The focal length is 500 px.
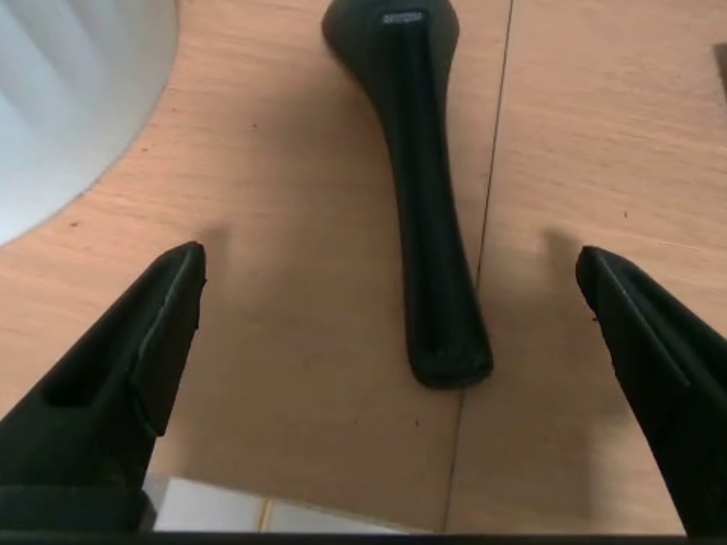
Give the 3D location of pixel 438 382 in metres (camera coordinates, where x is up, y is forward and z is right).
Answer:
(-0.033, 0.151, 0.023)

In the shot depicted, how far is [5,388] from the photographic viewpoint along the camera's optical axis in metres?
0.149

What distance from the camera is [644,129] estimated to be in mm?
205

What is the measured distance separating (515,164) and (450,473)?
0.117 m

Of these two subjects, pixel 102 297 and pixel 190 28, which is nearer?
pixel 102 297

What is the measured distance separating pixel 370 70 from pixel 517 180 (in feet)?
0.231

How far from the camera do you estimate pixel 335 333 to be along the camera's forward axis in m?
0.162

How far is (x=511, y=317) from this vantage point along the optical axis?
0.549ft

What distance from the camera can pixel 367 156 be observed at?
0.192 m

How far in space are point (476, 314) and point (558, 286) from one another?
36mm

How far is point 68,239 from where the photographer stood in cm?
17.1

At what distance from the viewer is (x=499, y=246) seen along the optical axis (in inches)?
7.03

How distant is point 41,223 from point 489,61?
19.0 centimetres

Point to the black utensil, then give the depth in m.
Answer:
[424,212], 0.165 m

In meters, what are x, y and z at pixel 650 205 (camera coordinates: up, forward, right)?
(0.026, 0.189, 0.109)

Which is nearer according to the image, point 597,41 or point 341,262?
point 341,262

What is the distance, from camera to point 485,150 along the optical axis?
19.7 centimetres
